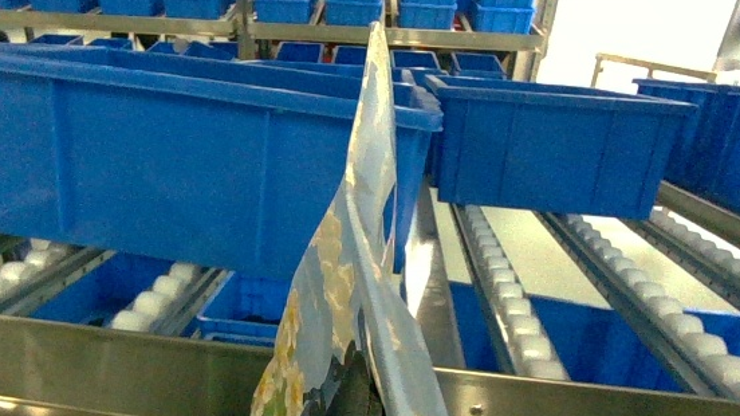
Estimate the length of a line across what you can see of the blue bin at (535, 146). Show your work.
Physical size ≈ 32.2 cm
Opposite edges: (439, 138), (666, 158)
Size in pixels = sqrt((666 - 439)^2 + (158 - 138)^2) = 228 px
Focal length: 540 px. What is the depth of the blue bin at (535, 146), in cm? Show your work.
Distance = focal length * physical size / size in pixels = 540 * 32.2 / 228 = 76.3 cm
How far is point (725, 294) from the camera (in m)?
0.639
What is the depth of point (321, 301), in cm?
12.5
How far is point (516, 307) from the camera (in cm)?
49.6
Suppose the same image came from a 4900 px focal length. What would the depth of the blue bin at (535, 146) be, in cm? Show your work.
Distance = focal length * physical size / size in pixels = 4900 * 32.2 / 228 = 692.0 cm
